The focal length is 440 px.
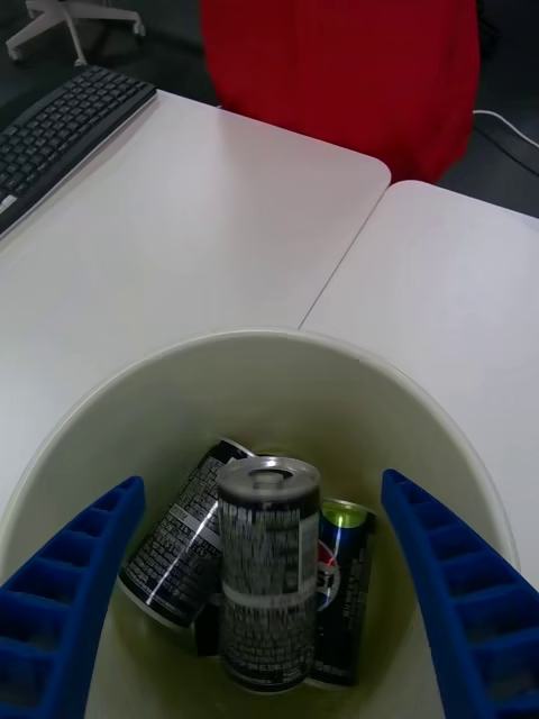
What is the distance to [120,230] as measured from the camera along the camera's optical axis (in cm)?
58.5

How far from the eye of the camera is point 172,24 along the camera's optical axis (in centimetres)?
253.9

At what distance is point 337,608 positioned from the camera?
257mm

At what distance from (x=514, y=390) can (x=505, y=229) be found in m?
0.219

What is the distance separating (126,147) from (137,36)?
245.7 cm

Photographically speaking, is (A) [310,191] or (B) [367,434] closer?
(B) [367,434]

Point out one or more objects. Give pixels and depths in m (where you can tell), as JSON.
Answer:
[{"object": "green bin", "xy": [170, 370], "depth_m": 0.228}, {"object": "black keyboard", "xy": [61, 129], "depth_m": 0.670}, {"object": "silver-gray can", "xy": [266, 562]}]

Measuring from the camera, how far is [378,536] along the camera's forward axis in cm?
28.9

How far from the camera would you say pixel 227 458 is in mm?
281

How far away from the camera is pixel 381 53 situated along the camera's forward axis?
0.547 m

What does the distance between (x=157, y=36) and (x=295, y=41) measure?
2.487 meters

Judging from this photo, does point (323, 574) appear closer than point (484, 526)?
No

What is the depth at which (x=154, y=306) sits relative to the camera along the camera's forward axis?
0.520m

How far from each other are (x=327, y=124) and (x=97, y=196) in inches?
13.65

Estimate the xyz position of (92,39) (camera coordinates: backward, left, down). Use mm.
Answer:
(-2557, 1026, -1883)

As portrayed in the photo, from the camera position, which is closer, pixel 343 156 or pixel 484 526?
pixel 484 526

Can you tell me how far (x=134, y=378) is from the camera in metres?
0.220

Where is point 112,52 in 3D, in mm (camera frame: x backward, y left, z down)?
(-2457, 873, -1740)
